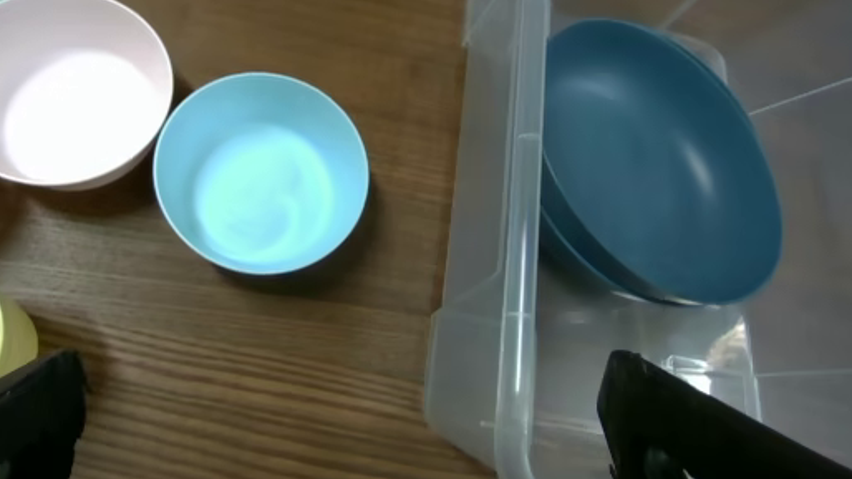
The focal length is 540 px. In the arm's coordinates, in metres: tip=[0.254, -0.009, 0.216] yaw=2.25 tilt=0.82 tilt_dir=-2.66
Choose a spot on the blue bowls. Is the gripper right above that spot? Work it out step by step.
Blue bowls: pixel (660, 159)
Going straight down, the gripper lands at: (257, 377)
Offset right in the picture ≈ 0.286 m
Offset up in the picture ≈ 0.156 m
Picture right, in the arm's axes = (cos(yaw), sin(yaw)) = (cos(2.25), sin(2.25)) = (-0.628, 0.778)
Picture up, in the arm's axes = (-sin(yaw), cos(yaw)) = (-0.778, -0.628)
Move = offset right · picture right + offset up · picture up = 0.286 · (-0.628, 0.778) + 0.156 · (-0.778, -0.628) = (-0.301, 0.125) m
New position = tip + move = (0.254, -0.009) + (-0.301, 0.125) = (-0.047, 0.116) m
Length of the move = √((-0.301)² + 0.125²) = 0.326 m
Lined up (within 0.02 m)? 0.326 ≥ 0.02, so no
